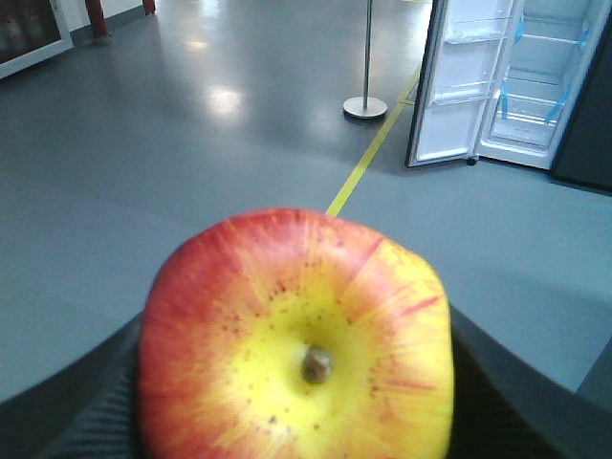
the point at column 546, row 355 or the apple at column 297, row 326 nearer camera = apple at column 297, row 326
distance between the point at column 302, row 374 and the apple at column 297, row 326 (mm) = 9
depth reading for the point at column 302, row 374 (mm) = 91
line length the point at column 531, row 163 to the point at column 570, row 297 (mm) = 891
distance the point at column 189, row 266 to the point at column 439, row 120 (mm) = 2254
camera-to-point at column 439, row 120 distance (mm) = 2204
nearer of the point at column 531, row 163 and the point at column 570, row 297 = point at column 570, row 297
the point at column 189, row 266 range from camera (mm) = 94
